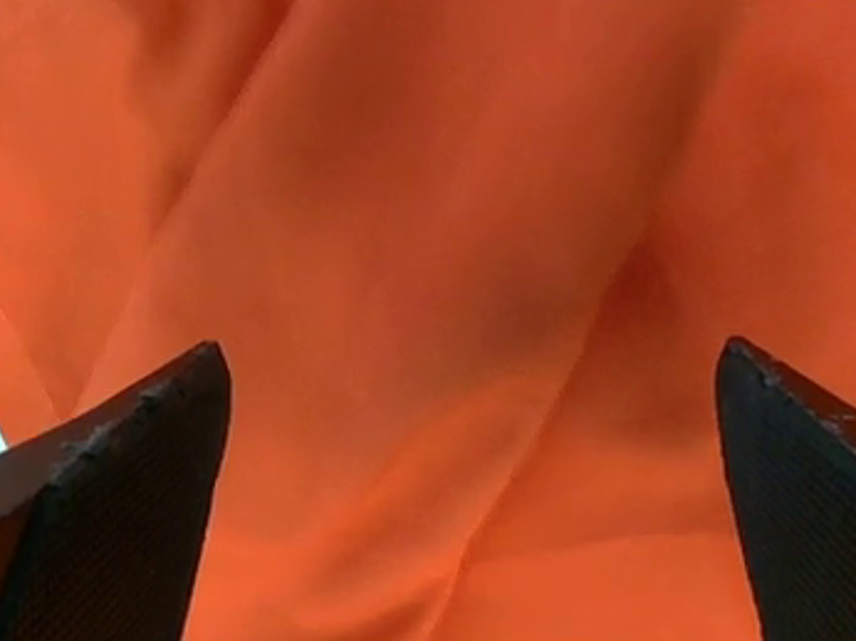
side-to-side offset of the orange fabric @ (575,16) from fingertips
With respect to the gripper tips, the lateral displacement of the orange fabric is 18 mm right.
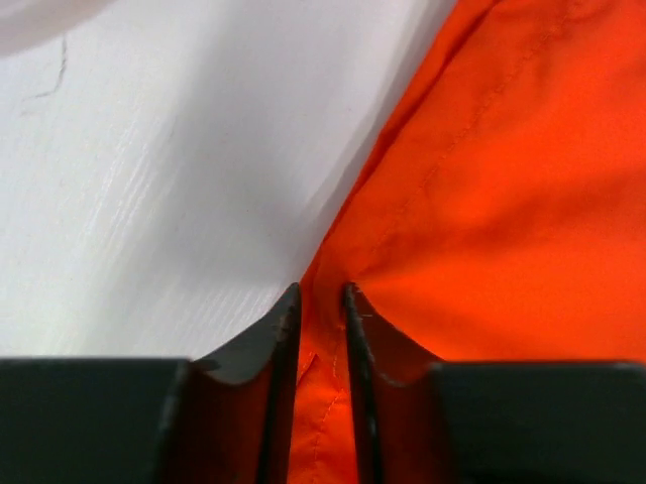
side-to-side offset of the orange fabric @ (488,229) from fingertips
With respect to the gripper tips, the lateral displacement of the orange fabric is 67 mm right.
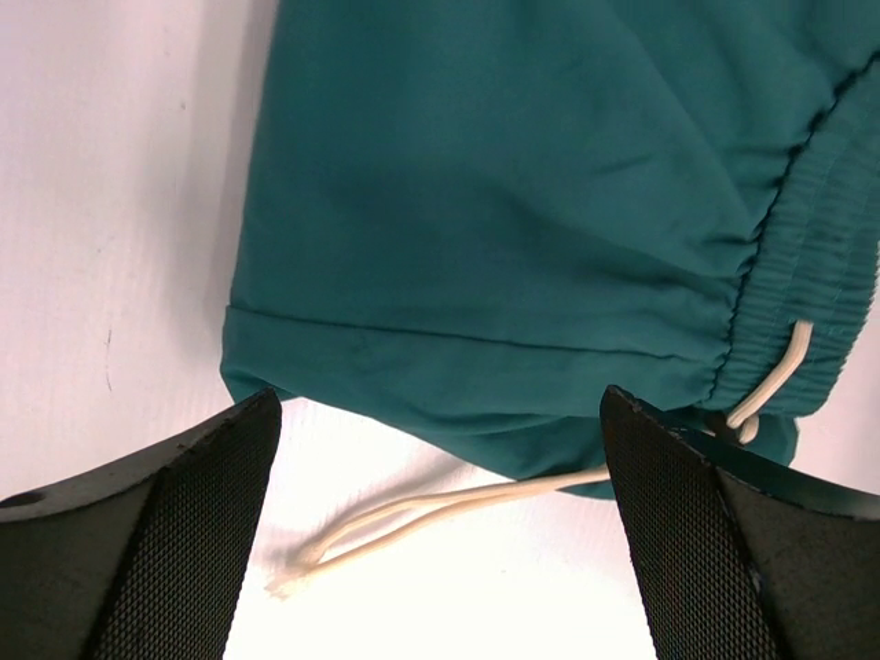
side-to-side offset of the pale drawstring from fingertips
With respect to the gripper tips, the lateral displacement of the pale drawstring is 10 mm right.
